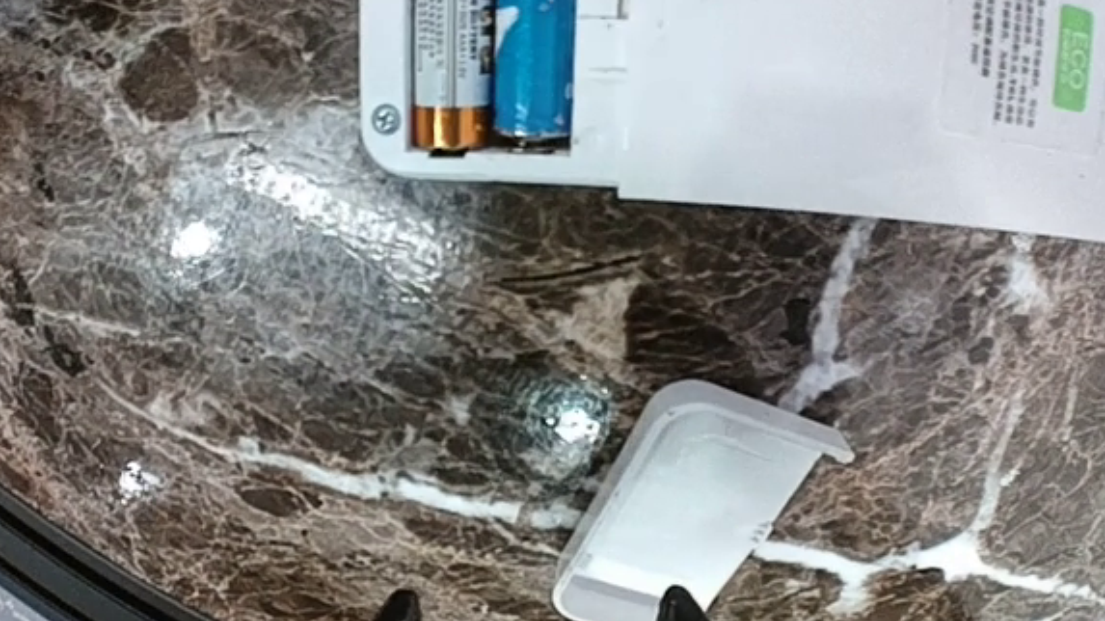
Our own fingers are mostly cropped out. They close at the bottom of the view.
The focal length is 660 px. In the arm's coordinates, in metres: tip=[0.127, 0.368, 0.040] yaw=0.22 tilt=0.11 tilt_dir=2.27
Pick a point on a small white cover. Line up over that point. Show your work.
Small white cover: pixel (710, 465)
Where the gripper would land: (545, 504)
Error right in the image ~ 0.028 m
Error up in the image ~ 0.014 m
Image right, in the arm's axes = (cos(yaw), sin(yaw)) = (cos(0.22), sin(0.22)) = (0.976, 0.218)
Image up, in the arm's axes = (-sin(yaw), cos(yaw)) = (-0.218, 0.976)
Move = error right * image right + error up * image up = 0.028 * (0.976, 0.218) + 0.014 * (-0.218, 0.976) = (0.024, 0.020) m
Goal = tip + move = (0.127, 0.368) + (0.024, 0.020) = (0.151, 0.388) m
Distance to move = sqrt(0.024**2 + 0.020**2) = 0.031 m
Already lined up (within 0.02 m)? 0.031 >= 0.02, so no
